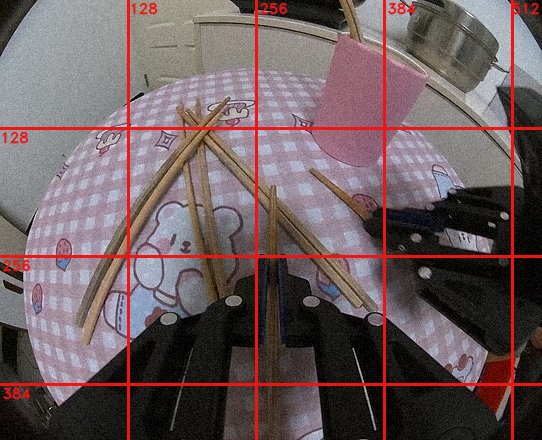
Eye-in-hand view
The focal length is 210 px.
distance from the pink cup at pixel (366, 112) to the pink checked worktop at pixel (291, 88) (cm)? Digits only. 15.0
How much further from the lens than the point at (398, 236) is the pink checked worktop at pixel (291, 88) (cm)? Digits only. 12.7
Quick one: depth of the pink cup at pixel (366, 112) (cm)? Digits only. 13.7
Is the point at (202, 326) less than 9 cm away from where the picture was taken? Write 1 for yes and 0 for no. 1
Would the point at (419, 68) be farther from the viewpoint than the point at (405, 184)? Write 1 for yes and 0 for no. 0
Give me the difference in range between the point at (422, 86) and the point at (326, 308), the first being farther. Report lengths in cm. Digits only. 3.4
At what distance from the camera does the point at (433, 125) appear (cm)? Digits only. 33.2
